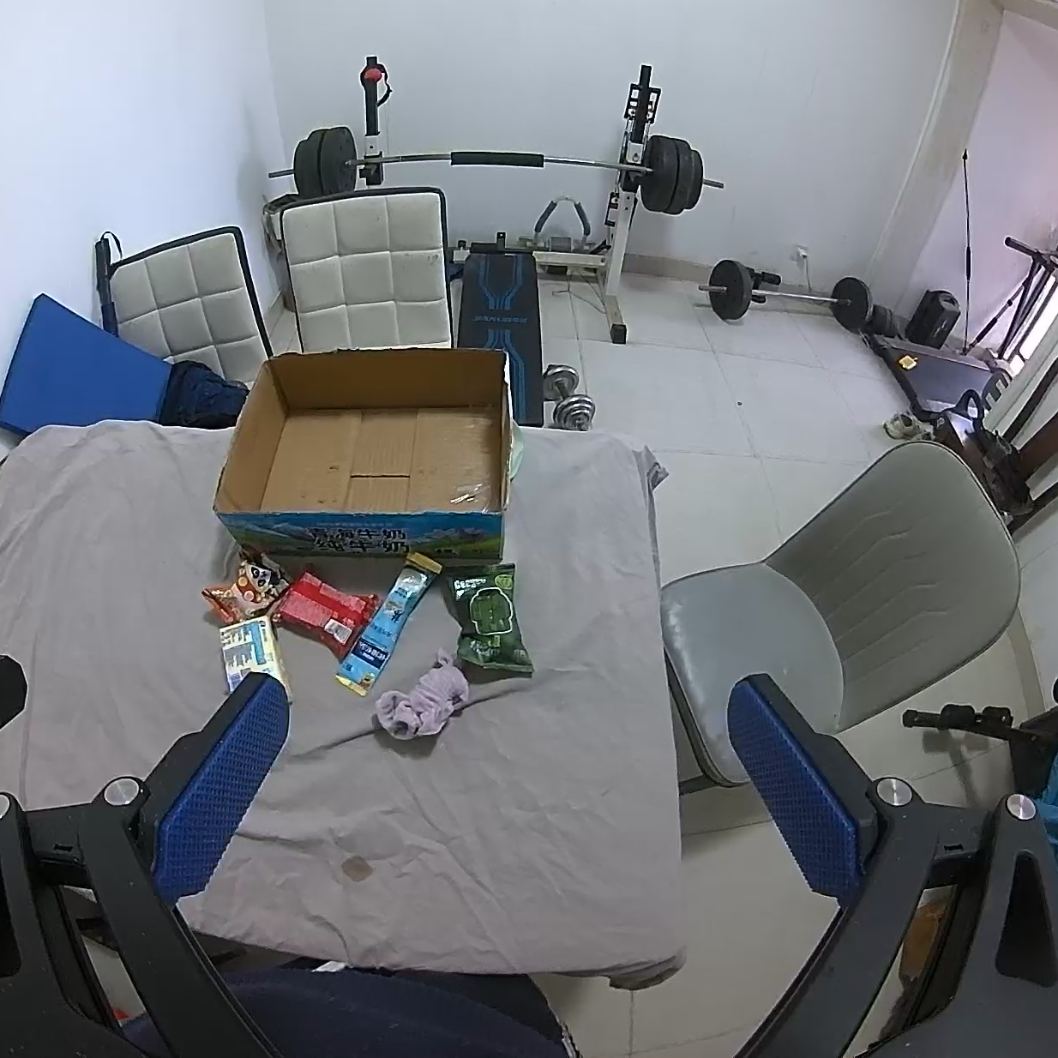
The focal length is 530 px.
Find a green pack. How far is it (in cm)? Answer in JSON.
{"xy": [490, 620], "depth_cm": 57.2}
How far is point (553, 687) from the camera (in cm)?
55.1
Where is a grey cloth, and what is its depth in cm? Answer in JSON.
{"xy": [84, 561], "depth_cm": 58.5}
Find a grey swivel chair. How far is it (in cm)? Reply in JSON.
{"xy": [847, 612], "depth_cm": 85.4}
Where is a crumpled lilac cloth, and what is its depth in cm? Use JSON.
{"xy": [425, 699], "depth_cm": 52.8}
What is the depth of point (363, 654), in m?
0.555
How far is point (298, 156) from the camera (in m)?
1.454
